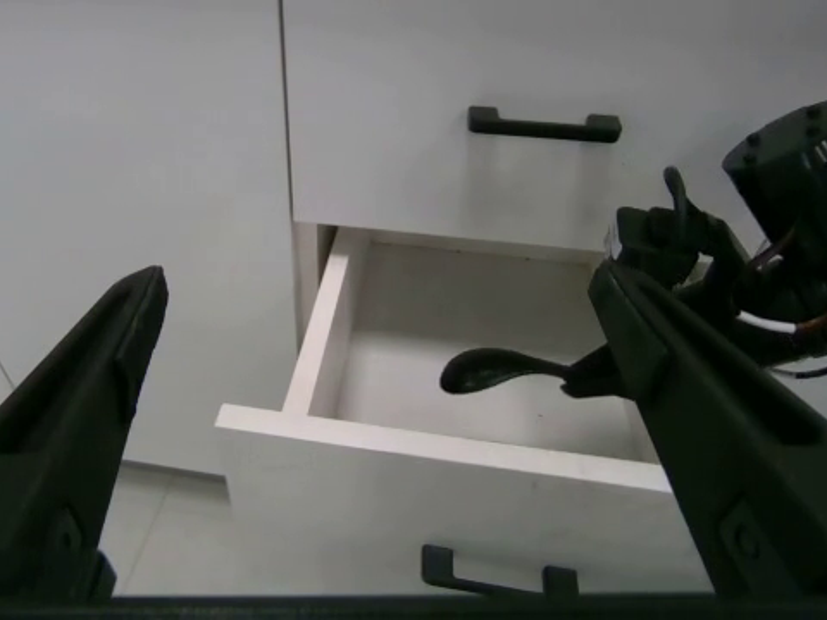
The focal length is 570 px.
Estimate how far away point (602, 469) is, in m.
0.314
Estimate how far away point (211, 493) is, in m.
0.821
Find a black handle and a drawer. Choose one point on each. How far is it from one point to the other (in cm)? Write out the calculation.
Black handle: at (603, 128), depth: about 37.8 cm
Drawer: at (507, 474), depth: about 31.7 cm
Offset in the image plane: about 22.9 cm
Depth offset = 37.8 - 31.7 = 6.1 cm
Total distance = sqrt(offset in the image plane^2 + depth offset^2) = sqrt(22.9^2 + 6.1^2) = 23.7 cm
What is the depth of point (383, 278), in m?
0.682
